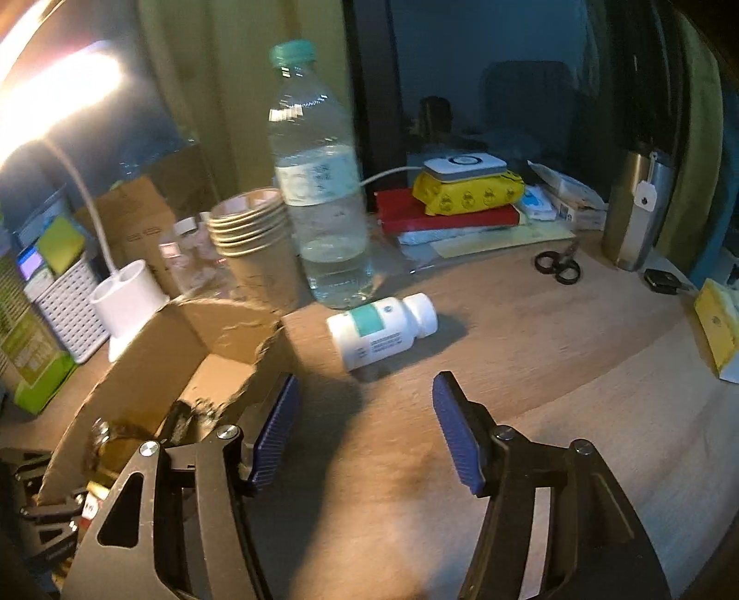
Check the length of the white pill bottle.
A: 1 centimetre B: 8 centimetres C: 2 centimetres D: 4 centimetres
B
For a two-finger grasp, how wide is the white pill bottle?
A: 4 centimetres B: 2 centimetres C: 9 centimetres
A
